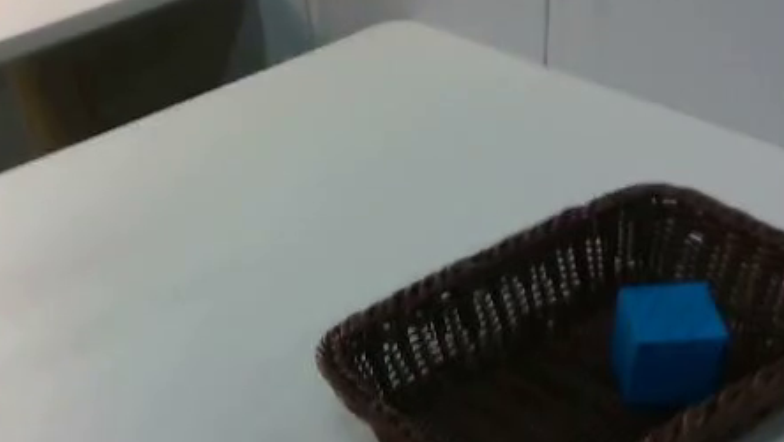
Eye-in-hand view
1. Could you tell me the width of the blue cube seen at column 670, row 338? A rough figure will do. Tell me briefly.
Looks like 64 mm.
